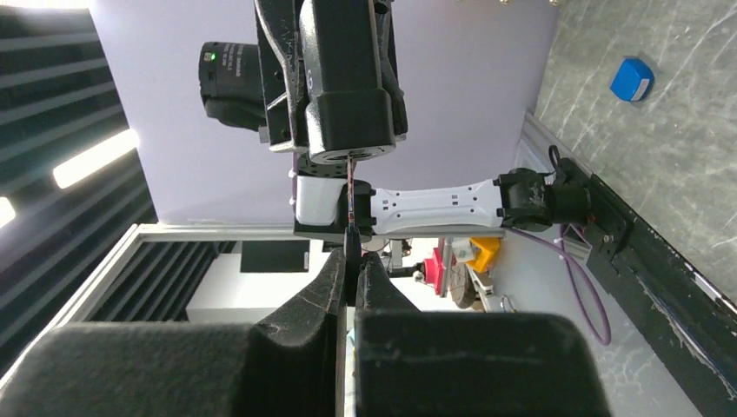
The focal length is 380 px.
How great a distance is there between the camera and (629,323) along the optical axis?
0.493 m

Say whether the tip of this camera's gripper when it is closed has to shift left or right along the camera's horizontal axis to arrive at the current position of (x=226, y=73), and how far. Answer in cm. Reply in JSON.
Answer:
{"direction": "left", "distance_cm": 10.1}

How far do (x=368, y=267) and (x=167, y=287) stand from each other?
12.235ft

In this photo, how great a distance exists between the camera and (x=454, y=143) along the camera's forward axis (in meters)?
0.851

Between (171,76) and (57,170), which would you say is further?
(57,170)

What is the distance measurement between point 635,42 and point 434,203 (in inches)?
13.25

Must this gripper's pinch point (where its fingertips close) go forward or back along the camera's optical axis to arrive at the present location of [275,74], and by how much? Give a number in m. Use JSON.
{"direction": "forward", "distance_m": 0.045}

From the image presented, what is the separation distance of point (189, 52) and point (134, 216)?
2634 millimetres

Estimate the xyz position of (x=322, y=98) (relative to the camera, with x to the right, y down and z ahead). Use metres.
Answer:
(-0.015, -0.031, 0.108)

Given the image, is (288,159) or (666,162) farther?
(288,159)

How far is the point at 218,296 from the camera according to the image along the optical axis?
366.1 cm

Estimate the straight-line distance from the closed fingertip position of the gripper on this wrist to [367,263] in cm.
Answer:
3.2

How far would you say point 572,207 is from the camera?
562 millimetres

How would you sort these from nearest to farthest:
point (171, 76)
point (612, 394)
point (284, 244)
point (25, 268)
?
1. point (612, 394)
2. point (171, 76)
3. point (284, 244)
4. point (25, 268)

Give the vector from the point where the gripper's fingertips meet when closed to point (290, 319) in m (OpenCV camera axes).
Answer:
(-0.012, 0.004, -0.072)

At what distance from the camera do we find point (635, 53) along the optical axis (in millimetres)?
485

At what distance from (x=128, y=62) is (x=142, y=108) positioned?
9.2cm

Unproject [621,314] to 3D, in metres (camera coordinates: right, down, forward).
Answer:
(0.334, 0.147, 0.506)

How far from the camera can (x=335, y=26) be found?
10.7cm

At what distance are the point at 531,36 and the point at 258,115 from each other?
623 mm

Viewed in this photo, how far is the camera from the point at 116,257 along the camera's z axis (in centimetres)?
84.0

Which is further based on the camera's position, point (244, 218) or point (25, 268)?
point (25, 268)

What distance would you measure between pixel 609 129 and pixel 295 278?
3506 millimetres

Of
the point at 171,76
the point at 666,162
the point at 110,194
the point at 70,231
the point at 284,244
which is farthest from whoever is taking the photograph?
the point at 110,194

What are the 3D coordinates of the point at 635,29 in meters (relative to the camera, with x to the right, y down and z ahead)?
(0.339, -0.231, 0.485)

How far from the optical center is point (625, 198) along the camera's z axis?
0.507 metres

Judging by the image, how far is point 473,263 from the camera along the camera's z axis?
3.368 ft
